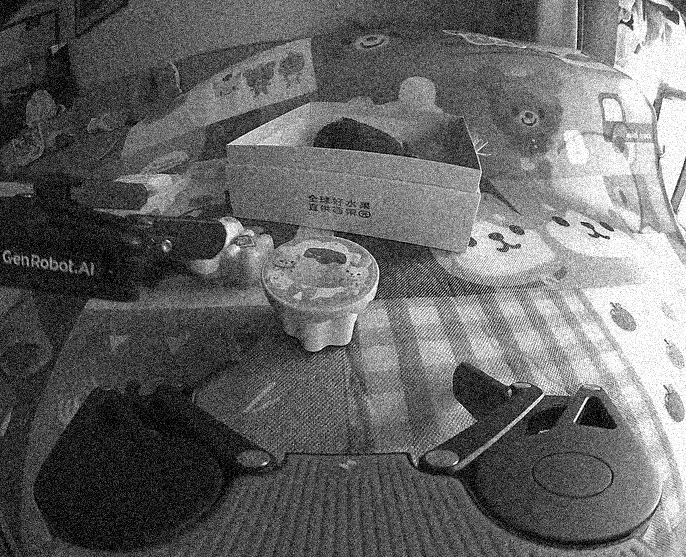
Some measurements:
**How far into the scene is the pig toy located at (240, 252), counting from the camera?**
18.2cm.

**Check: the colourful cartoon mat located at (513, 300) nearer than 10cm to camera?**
No.

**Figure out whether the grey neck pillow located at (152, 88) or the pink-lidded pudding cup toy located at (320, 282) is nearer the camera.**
The pink-lidded pudding cup toy.

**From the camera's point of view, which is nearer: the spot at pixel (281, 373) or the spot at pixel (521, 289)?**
The spot at pixel (281, 373).

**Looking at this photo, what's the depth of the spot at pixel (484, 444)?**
6.0cm.

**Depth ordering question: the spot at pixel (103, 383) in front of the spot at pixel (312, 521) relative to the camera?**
No.

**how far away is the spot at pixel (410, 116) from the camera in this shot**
33.8cm.

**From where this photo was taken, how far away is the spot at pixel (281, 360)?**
16.0cm.

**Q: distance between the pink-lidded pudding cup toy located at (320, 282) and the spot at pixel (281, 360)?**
5.0cm.

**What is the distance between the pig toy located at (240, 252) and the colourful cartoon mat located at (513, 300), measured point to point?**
17.8cm.

